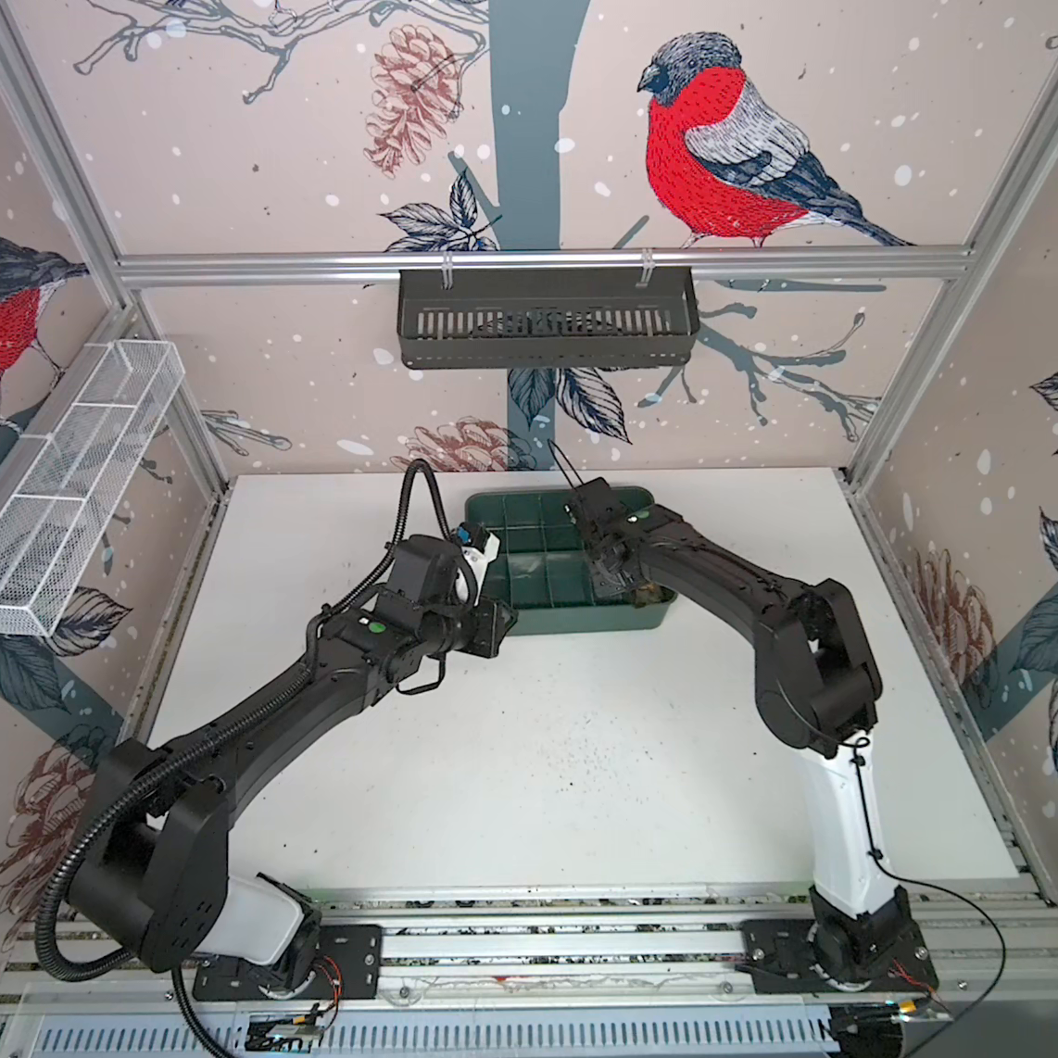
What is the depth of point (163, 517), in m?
1.114
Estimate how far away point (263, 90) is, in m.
0.809
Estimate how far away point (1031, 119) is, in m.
0.815
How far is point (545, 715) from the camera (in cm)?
93.5
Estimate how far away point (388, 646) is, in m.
0.606
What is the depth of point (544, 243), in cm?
95.4
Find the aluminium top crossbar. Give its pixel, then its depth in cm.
(622, 266), 92.2 cm
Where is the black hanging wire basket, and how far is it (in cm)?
(459, 326), 106.8 cm
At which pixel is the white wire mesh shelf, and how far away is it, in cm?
(18, 578), 70.6 cm
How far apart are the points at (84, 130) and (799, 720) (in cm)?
102.5
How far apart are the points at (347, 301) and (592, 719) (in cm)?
71.0
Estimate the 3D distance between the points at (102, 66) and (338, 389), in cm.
49.4
